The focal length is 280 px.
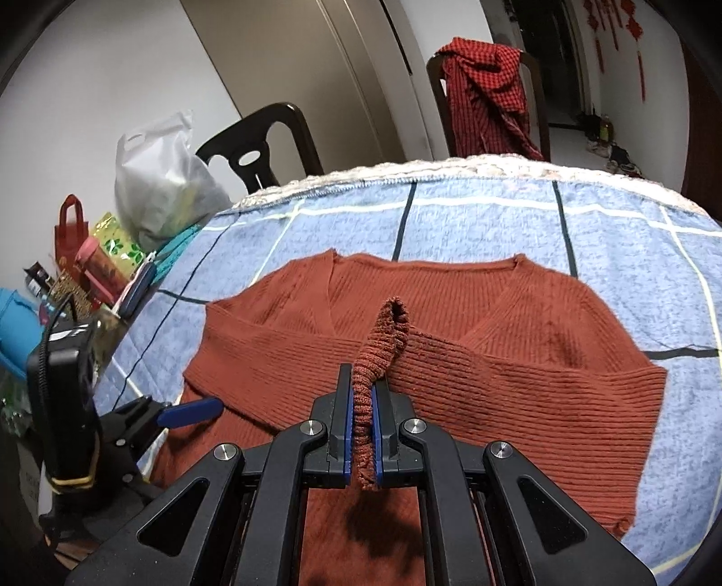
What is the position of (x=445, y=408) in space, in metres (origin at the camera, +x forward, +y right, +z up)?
(0.131, 0.045, -0.054)

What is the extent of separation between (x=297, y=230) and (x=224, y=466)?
0.313 m

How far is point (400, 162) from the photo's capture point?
2.903 ft

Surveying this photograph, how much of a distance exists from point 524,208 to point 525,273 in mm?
88

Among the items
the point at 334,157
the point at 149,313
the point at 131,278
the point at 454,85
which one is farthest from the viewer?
the point at 334,157

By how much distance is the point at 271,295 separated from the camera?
0.874 feet

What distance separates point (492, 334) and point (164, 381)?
1.103 ft

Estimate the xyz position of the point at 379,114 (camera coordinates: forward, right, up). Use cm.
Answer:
(76.0, 6.7, 61.9)

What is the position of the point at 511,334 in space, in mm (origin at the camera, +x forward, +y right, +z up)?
(161, 99, -20)

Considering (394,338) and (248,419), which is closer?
(394,338)

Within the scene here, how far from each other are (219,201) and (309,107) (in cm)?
48.4

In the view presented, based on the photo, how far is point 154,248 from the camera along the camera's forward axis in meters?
0.627

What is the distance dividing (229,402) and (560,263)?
0.290 metres

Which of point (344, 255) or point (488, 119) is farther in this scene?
point (488, 119)

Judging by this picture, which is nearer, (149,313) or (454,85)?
(149,313)

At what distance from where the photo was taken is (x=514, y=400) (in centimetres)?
12.9

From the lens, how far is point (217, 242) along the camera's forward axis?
41.9cm

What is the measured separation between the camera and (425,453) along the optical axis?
0.067m

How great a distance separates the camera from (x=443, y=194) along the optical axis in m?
0.268

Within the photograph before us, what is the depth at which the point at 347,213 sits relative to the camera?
31.8 cm

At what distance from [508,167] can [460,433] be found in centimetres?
32.9

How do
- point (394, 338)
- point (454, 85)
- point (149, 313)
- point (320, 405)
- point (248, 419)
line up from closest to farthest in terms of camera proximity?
point (320, 405) < point (394, 338) < point (248, 419) < point (149, 313) < point (454, 85)

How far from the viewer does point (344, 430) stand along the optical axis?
0.077 m
